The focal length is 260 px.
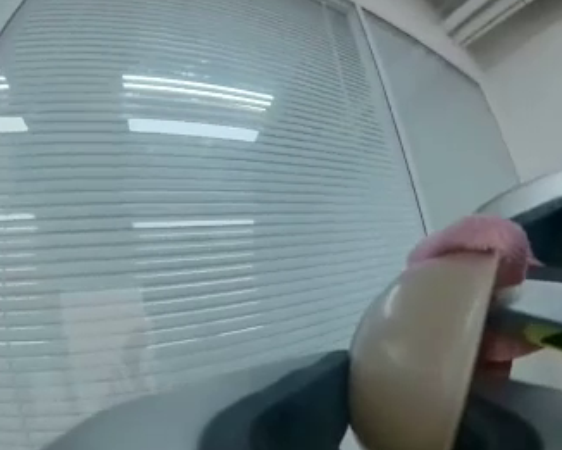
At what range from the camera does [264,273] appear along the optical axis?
1.593 feet

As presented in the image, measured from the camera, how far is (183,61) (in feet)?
1.925

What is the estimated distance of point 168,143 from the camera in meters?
0.506

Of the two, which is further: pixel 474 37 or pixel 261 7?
pixel 474 37

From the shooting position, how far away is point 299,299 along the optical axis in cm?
48.8

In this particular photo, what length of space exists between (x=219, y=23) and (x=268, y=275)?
72.6cm

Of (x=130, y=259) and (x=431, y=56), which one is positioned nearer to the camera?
(x=130, y=259)

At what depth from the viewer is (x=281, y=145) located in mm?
600

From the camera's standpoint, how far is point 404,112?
82.5 cm

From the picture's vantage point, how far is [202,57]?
610 mm

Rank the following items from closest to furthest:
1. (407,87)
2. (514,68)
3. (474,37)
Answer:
1. (407,87)
2. (514,68)
3. (474,37)

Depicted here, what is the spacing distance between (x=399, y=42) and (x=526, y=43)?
959 mm

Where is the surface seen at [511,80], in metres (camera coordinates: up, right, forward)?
(0.950, 1.362, 1.075)

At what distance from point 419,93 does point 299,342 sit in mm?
1055

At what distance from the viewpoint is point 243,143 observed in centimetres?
56.7

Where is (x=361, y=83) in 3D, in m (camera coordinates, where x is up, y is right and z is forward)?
(0.490, 0.250, 0.798)

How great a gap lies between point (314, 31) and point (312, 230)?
75.1cm

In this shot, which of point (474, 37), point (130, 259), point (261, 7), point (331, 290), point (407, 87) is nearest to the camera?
point (130, 259)

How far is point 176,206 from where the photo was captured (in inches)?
18.64

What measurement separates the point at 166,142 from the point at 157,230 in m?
0.176

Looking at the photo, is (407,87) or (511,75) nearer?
(407,87)

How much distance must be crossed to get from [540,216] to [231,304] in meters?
0.441

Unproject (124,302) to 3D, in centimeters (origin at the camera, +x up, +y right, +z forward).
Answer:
(-11.6, -24.6, 39.4)
